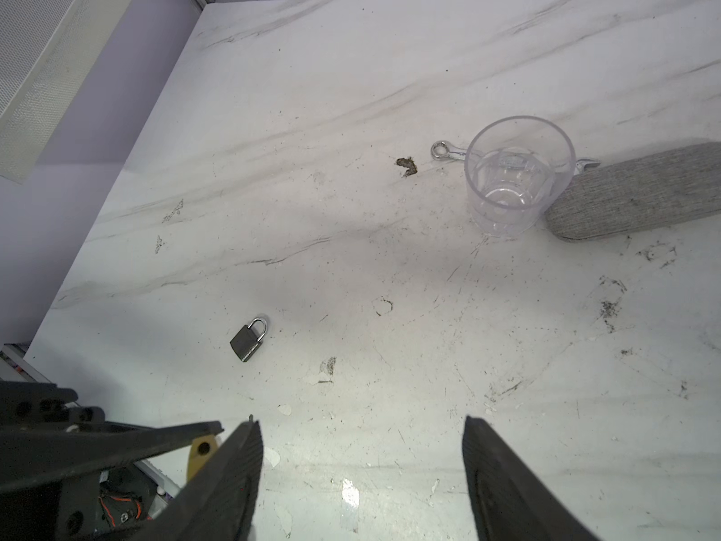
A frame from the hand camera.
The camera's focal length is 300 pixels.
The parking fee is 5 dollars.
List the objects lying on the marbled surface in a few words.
Padlock, clear cup, wrench, grey fabric case

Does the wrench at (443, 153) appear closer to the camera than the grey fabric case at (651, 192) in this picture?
No.

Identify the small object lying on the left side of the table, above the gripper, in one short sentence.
It is a small dark padlock.

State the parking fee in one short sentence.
The parking fee is 5 dollars.

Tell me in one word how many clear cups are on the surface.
One

